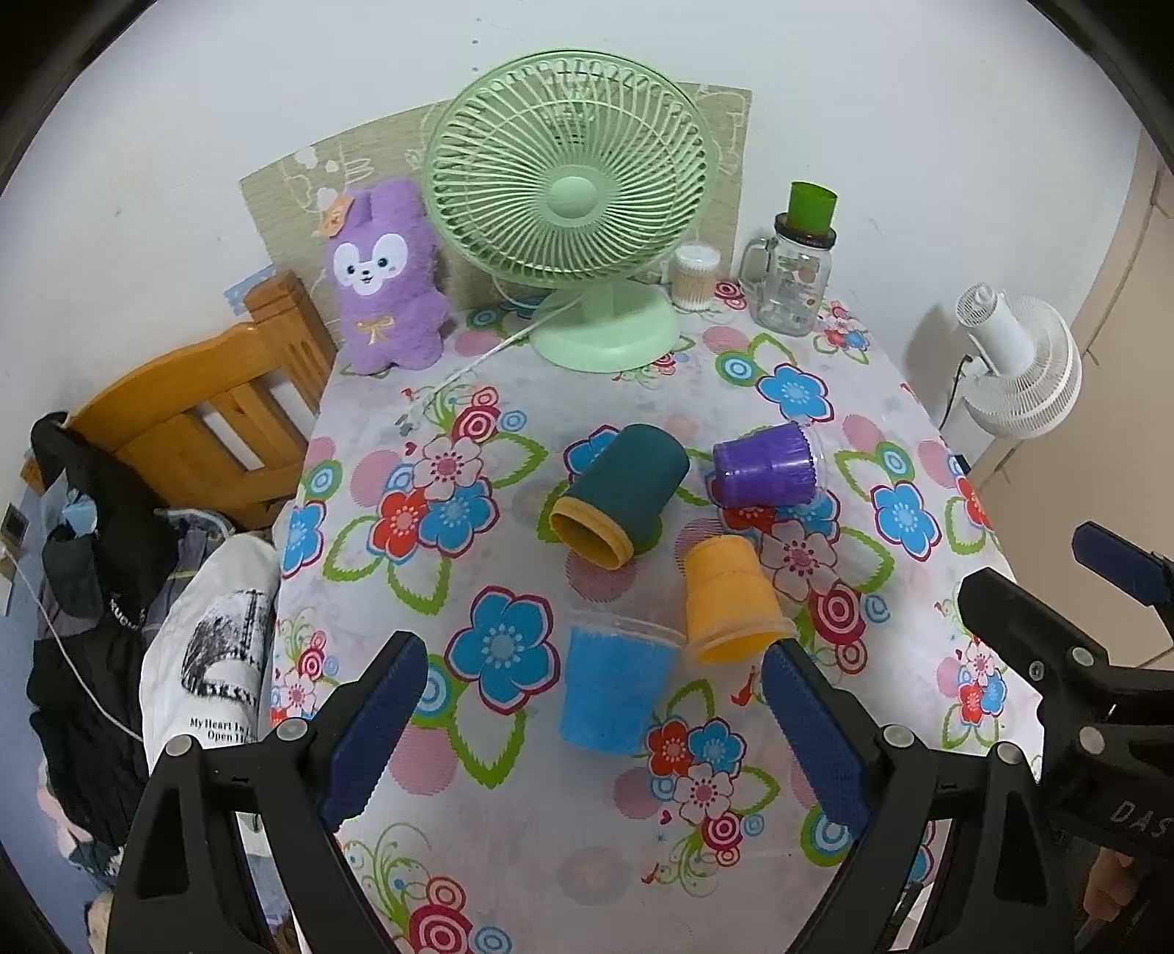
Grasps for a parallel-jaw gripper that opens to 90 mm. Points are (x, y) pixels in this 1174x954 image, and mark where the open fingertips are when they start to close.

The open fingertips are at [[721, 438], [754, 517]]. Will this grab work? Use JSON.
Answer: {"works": true}

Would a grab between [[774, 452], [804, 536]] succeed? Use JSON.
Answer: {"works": false, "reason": "finger_hits_object"}

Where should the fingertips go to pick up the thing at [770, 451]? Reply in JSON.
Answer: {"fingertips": [[759, 427], [767, 509]]}

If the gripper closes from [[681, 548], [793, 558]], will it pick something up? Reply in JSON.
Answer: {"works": false, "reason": "off_balance"}

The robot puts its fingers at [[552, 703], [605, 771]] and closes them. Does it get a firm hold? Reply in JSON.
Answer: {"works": false, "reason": "slips"}

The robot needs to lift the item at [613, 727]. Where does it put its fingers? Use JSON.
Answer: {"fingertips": [[644, 619], [706, 681]]}

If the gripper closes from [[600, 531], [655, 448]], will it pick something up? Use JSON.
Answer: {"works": false, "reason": "too_narrow"}

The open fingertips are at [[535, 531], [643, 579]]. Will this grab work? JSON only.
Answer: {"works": false, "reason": "slips"}

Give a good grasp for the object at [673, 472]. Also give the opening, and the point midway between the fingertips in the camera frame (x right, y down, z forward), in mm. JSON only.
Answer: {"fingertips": [[579, 470], [679, 512]], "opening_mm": 88, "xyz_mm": [29, -16, 351]}

